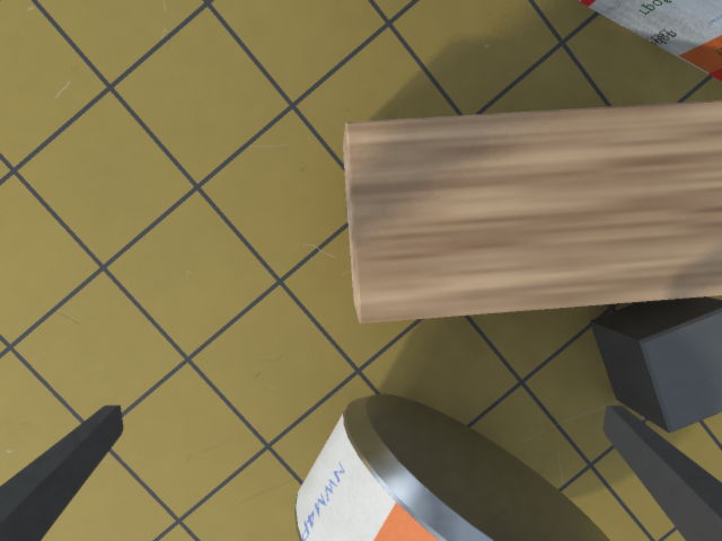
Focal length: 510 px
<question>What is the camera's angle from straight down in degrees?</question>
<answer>7</answer>
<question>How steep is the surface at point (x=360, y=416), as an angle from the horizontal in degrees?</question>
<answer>88</answer>
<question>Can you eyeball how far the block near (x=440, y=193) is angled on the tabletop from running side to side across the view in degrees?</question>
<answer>4</answer>
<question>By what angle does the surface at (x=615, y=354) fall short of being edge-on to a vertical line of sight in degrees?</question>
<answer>0</answer>
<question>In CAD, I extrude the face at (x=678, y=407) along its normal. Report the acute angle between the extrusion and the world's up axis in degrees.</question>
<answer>0</answer>
